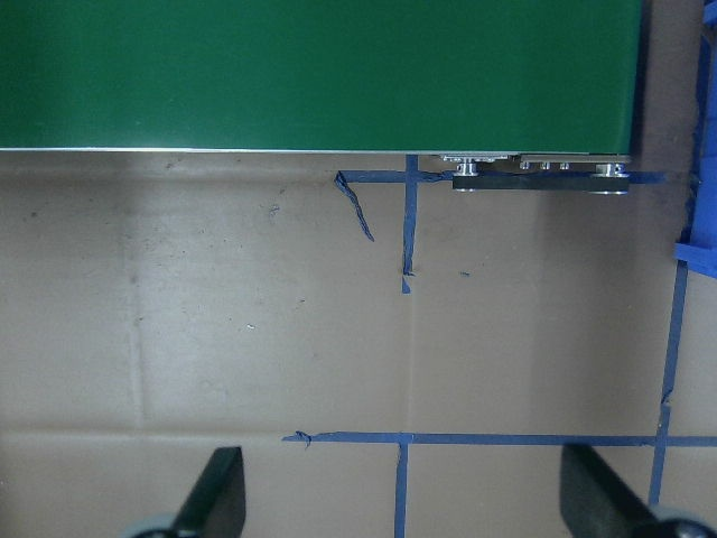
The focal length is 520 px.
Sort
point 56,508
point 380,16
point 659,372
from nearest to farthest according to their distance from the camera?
point 380,16 < point 659,372 < point 56,508

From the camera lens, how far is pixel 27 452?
494 millimetres

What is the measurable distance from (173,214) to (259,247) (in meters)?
0.080

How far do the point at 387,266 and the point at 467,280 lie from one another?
2.84 inches

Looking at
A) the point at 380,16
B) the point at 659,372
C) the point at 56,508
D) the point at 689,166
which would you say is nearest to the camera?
the point at 380,16

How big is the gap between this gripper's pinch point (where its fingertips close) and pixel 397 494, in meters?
0.370

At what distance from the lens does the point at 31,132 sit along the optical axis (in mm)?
373

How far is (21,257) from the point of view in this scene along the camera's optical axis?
1.509 ft

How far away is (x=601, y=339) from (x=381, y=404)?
0.676ft

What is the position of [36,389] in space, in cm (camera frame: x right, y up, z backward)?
(-30.7, -11.6, -48.2)

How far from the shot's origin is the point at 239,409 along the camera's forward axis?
0.482 metres

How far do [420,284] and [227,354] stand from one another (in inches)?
7.34

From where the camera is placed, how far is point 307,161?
441 millimetres

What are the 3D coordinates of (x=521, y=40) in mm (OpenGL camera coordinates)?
(108, 156, -358)

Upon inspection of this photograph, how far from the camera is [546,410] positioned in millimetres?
476

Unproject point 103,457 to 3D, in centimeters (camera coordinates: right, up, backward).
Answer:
(-25.0, -18.4, -49.3)

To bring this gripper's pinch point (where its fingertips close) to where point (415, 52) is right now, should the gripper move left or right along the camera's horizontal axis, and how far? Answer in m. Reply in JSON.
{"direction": "right", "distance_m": 0.024}

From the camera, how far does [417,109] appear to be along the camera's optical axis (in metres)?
0.366

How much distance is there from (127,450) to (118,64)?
34.6cm

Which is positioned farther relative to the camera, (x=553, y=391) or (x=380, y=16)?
(x=553, y=391)

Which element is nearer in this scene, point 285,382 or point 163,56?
point 163,56

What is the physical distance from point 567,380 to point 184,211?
37.4cm

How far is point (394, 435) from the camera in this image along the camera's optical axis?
0.483 metres

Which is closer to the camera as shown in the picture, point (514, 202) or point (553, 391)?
point (514, 202)

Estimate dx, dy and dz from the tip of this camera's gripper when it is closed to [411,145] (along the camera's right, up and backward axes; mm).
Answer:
(22, 146, -209)

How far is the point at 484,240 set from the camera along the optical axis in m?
0.450

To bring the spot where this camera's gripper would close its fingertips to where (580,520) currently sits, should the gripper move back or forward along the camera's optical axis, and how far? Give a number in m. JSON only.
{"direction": "back", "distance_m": 0.028}
